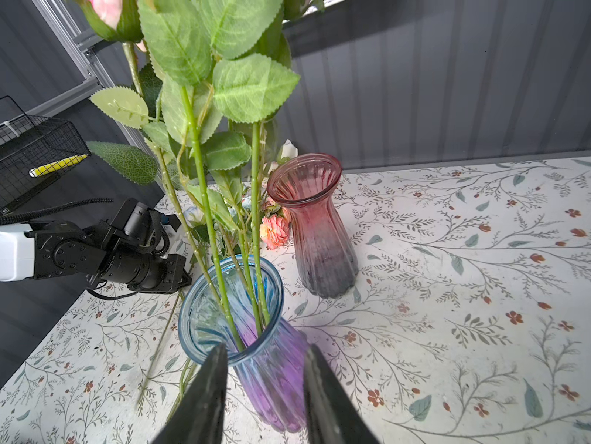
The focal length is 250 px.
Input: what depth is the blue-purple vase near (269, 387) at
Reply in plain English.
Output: The depth of the blue-purple vase near (269, 387) is 25.3 cm.
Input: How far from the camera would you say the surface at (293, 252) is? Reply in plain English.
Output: The depth of the surface at (293, 252) is 53.3 cm.
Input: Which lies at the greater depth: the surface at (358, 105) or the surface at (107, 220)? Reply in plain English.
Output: Out of the surface at (358, 105) and the surface at (107, 220), the one further from the camera is the surface at (358, 105).
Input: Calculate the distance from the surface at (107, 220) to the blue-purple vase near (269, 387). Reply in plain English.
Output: From the surface at (107, 220) to the blue-purple vase near (269, 387) it is 31.8 cm.
